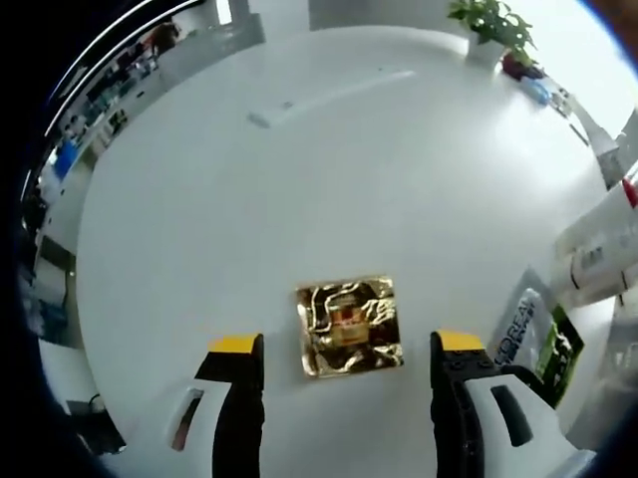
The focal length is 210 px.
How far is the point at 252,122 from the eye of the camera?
0.693 feet

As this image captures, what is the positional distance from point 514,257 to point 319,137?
219 mm

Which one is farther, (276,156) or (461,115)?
(461,115)

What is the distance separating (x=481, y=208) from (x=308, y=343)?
18.1 centimetres

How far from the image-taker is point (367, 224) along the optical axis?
154 millimetres

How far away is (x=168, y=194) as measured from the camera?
0.571 ft

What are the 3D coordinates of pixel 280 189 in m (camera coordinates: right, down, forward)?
(-0.049, -0.046, 0.168)

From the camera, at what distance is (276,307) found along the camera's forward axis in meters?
0.132

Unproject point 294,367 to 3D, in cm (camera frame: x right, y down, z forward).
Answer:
(-2.9, 7.8, 11.6)

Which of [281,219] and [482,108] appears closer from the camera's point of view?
[281,219]

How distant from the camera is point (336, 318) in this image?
0.128 meters

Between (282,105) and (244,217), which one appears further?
(282,105)

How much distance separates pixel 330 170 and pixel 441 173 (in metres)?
0.103

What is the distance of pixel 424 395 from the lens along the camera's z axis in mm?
105

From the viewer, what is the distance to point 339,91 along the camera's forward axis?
0.236m

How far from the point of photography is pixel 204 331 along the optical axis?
123 millimetres

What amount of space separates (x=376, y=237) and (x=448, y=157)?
0.124 metres
